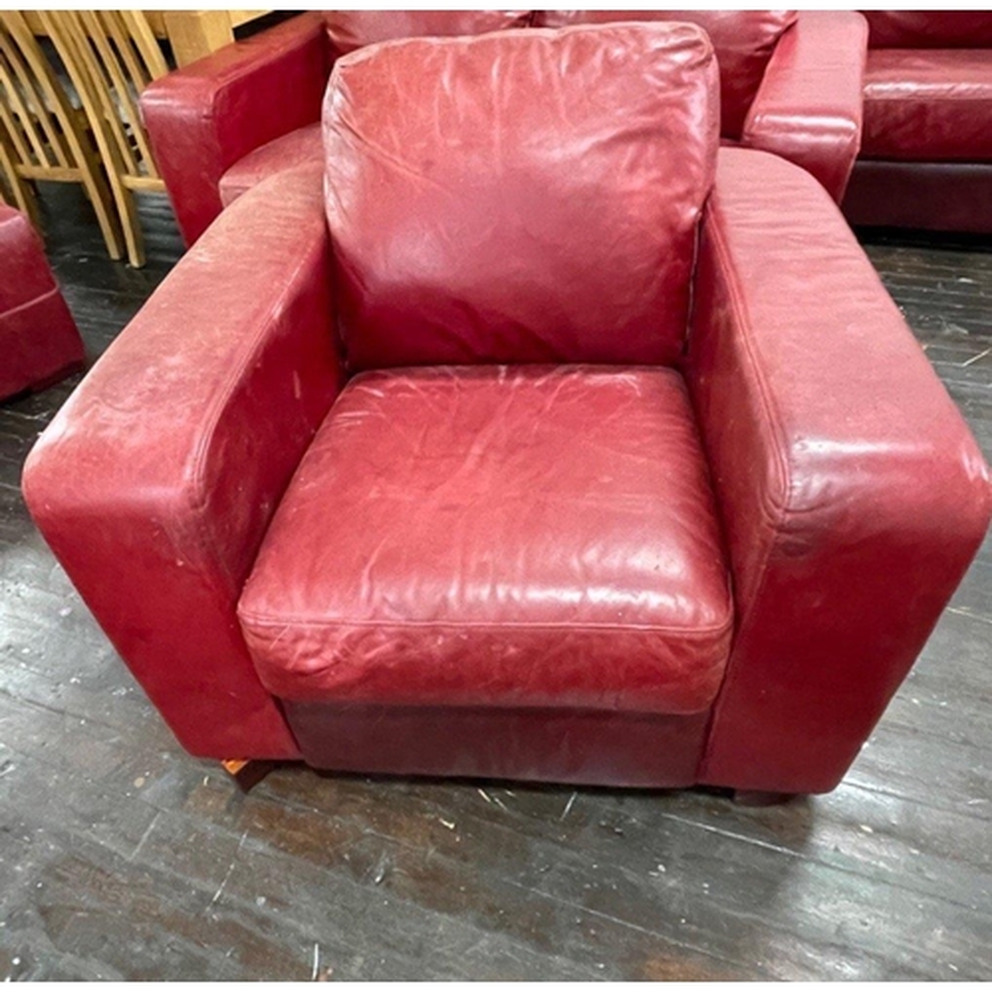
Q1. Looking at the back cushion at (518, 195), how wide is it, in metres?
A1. 0.609 m

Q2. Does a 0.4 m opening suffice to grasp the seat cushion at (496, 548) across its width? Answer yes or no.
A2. no

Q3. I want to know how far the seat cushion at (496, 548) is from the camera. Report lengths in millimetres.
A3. 1536 mm

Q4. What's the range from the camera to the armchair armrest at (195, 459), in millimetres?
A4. 1456 mm

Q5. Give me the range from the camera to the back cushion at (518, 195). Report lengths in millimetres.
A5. 1768 mm

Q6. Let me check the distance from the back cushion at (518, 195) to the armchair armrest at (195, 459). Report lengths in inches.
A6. 25.9 in

